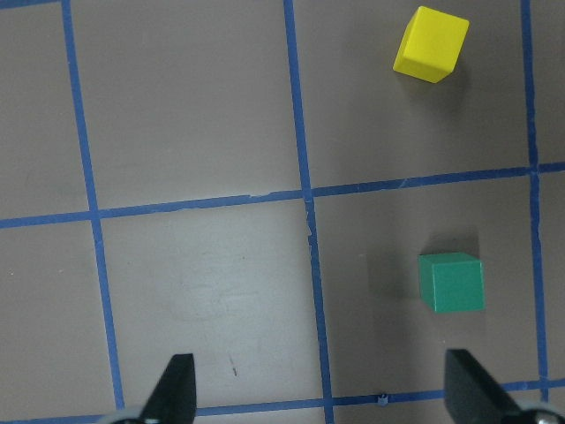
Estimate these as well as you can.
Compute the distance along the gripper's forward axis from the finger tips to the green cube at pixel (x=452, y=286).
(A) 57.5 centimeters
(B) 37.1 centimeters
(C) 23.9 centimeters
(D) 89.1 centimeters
(C) 23.9 centimeters
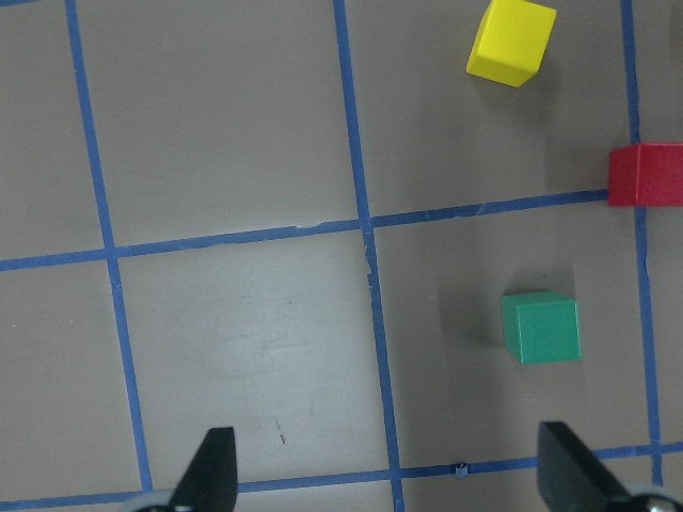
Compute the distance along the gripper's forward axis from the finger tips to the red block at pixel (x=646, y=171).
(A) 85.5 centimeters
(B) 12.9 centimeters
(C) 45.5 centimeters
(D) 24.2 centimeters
(D) 24.2 centimeters
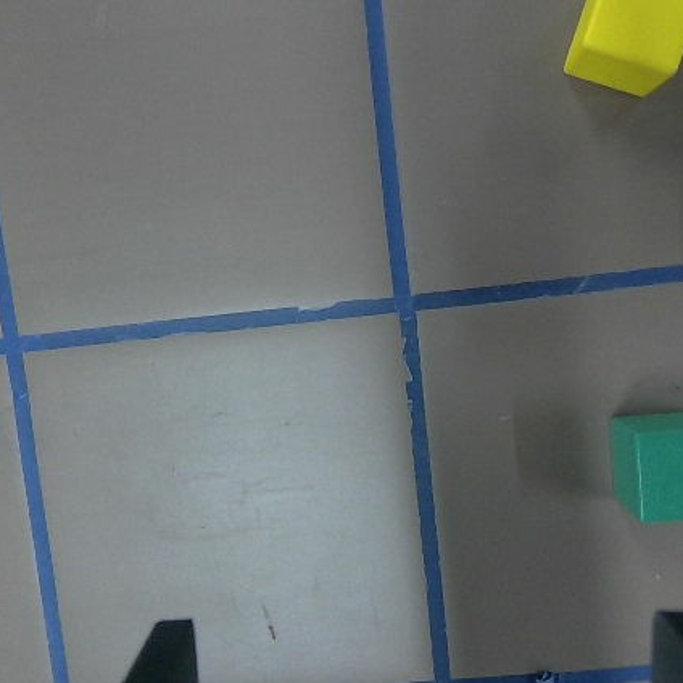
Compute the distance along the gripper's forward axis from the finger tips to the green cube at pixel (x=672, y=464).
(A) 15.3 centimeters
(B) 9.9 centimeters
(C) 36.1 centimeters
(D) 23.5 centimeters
(D) 23.5 centimeters
